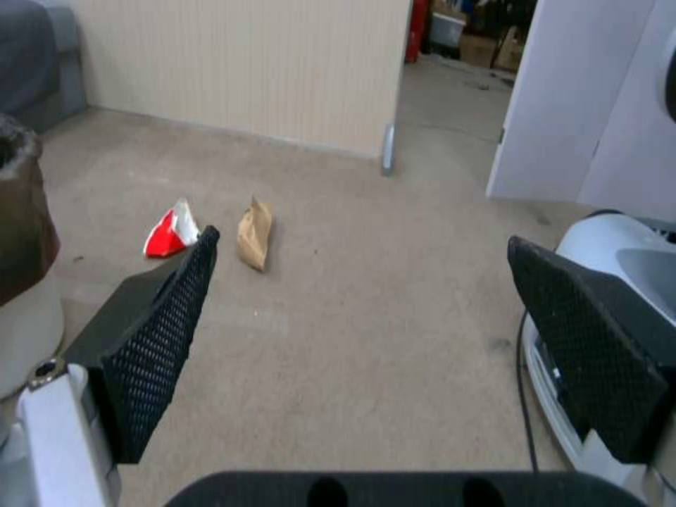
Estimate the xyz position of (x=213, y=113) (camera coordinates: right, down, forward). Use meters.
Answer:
(-0.510, -0.428, 1.383)

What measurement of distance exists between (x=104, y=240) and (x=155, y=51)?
0.746 metres

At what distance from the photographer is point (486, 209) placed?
121.5 cm

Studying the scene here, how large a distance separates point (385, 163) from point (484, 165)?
530 mm

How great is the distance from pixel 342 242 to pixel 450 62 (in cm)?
346.6

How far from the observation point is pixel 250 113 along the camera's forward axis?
1.379 metres

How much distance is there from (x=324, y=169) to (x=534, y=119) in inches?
29.42

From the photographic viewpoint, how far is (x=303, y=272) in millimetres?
832

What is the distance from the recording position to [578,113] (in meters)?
1.205

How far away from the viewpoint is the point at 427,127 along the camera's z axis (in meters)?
1.838

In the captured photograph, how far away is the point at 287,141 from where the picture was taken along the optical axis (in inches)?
55.75

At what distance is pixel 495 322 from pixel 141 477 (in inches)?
28.05

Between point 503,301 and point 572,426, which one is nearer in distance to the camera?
point 572,426

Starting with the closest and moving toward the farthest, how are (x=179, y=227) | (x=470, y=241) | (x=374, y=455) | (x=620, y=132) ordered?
(x=374, y=455), (x=179, y=227), (x=470, y=241), (x=620, y=132)

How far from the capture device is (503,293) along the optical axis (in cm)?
87.2

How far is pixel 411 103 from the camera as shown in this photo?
7.132 feet

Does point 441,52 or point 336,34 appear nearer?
point 336,34

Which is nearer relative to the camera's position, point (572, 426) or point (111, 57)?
point (572, 426)

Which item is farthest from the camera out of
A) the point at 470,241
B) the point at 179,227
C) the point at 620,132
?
the point at 620,132

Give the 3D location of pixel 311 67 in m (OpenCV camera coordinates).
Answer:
(-0.109, -0.537, 1.308)

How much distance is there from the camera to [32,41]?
1.047 m

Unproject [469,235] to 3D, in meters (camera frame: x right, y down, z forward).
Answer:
(0.401, -0.046, 1.070)

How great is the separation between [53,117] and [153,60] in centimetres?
36.8
